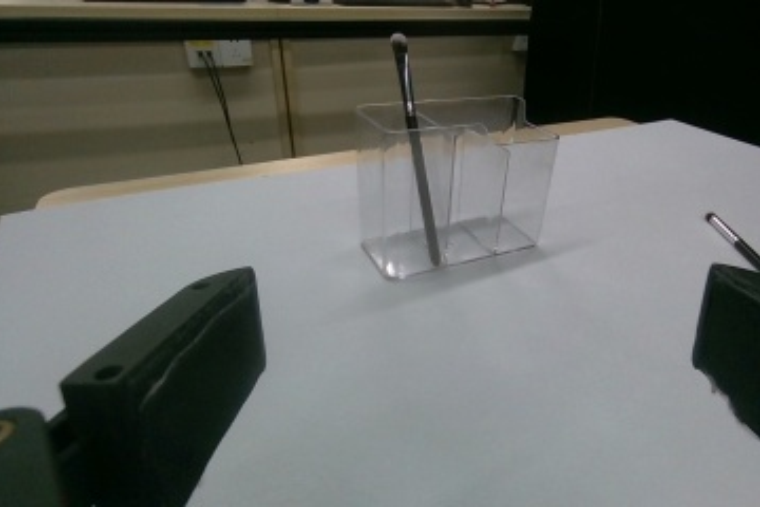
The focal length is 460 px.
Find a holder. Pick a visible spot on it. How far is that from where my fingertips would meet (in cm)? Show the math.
Where the fingertips would meet: pixel (475, 279), depth ≈ 11.2 cm
Holder: pixel (490, 153), depth ≈ 28.5 cm
Forward = object depth - fingertip depth = 28.5 - 11.2 = 17.3 cm
Right of the fingertips ≈ 2.6 cm
Down from the fingertips ≈ -6.9 cm
Distance = sqrt(forward^2 + right^2 + down^2) = sqrt(17.3^2 + 2.6^2 + (-6.9)^2) = 18.8 cm
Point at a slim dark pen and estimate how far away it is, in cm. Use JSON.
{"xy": [727, 231], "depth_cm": 38.2}
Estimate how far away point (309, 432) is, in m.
0.202
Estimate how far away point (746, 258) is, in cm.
35.1
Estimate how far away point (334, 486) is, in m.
0.181
